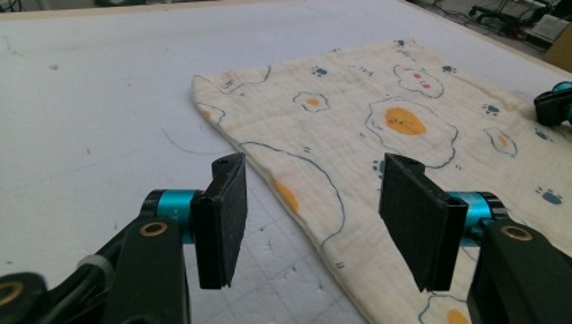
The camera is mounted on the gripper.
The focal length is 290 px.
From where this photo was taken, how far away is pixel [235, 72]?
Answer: Depth: 253mm.
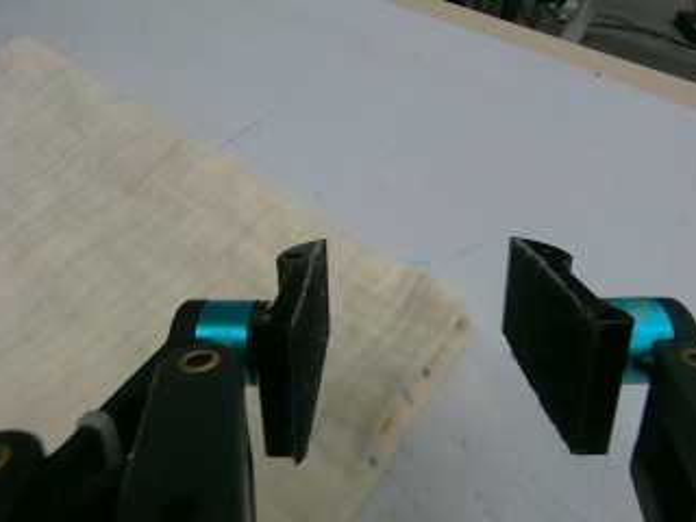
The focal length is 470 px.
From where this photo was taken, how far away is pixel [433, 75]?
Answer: Depth: 285mm.
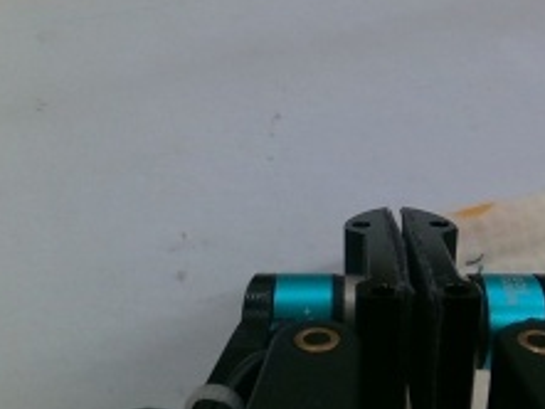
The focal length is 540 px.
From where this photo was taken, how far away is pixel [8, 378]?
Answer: Depth: 126mm.
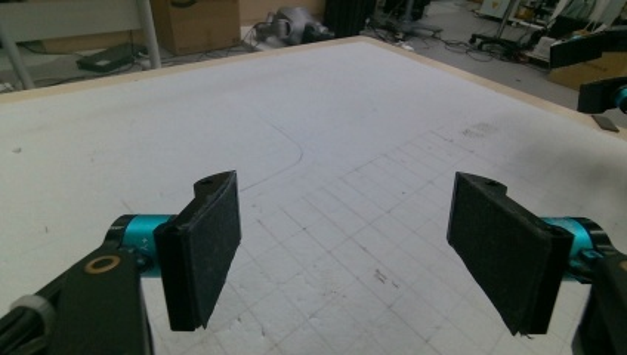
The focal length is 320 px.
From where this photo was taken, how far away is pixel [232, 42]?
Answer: Depth: 2392mm.
